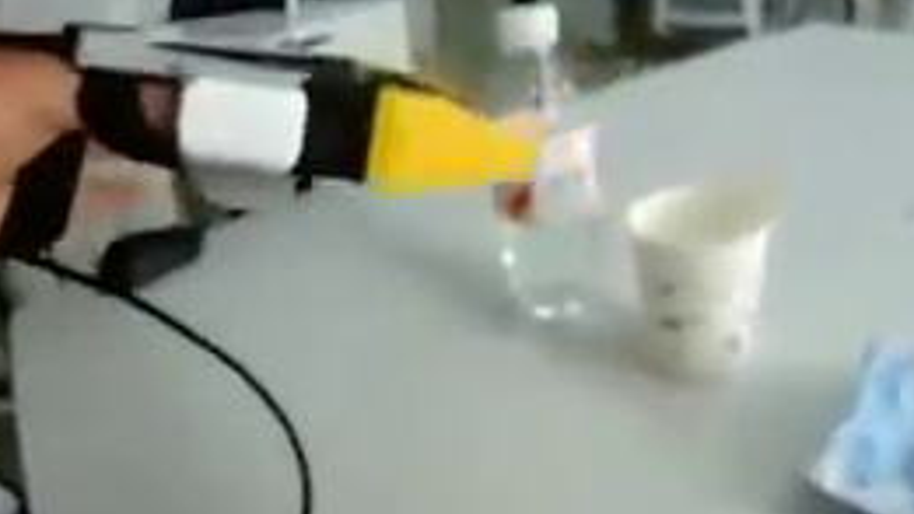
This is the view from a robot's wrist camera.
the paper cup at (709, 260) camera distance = 32.2 centimetres
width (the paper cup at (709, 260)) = 5.8 centimetres
